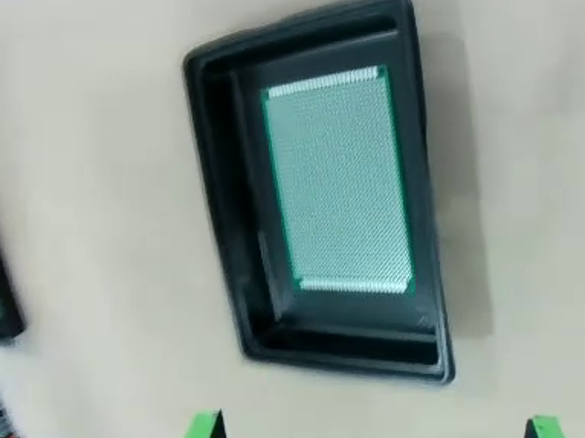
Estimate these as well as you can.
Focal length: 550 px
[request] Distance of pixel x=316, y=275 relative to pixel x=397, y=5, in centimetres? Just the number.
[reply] 16.3
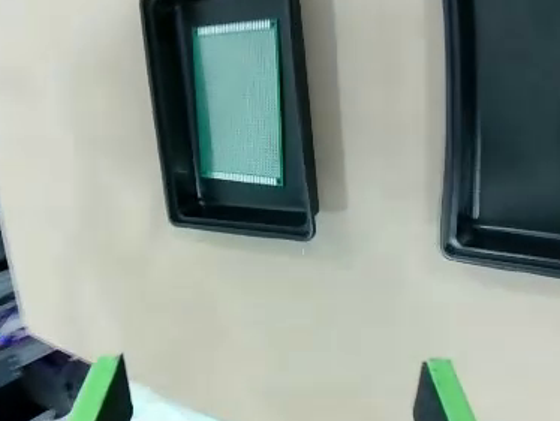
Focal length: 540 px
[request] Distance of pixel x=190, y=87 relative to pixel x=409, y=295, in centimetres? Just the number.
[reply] 23.2
